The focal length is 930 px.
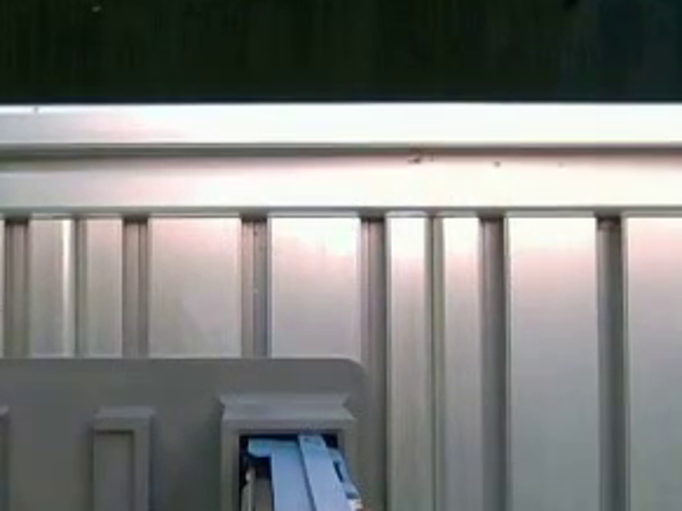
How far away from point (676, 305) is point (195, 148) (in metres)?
0.170

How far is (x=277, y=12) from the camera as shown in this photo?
1132 mm

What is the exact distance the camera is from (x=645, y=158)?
1.060ft

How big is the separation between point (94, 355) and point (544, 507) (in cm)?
15.8

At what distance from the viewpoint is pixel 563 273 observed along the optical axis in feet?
1.044

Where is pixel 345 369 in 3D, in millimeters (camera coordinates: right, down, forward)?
(1, 37, 303)

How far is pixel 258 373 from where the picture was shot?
0.300 meters

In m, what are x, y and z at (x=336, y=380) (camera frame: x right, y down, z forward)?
(-0.002, 0.041, 0.302)

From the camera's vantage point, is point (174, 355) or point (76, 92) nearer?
point (174, 355)

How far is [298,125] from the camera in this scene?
0.311 meters

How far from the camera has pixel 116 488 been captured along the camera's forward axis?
0.286 meters

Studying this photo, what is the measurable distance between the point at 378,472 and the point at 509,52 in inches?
36.56

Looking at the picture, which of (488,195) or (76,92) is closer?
(488,195)

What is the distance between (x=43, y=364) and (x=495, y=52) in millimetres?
955

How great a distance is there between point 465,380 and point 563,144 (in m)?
0.086

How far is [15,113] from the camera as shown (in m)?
0.302

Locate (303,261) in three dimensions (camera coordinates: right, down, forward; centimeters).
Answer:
(-1.3, 0.2, 31.0)

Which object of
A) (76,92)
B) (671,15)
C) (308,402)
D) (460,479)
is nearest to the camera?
(308,402)

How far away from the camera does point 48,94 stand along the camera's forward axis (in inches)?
43.29

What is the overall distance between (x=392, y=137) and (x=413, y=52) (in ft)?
2.822

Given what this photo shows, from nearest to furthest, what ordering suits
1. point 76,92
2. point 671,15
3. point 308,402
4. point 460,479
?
point 308,402
point 460,479
point 76,92
point 671,15

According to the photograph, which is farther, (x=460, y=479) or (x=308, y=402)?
(x=460, y=479)

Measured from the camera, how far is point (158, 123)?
306 millimetres
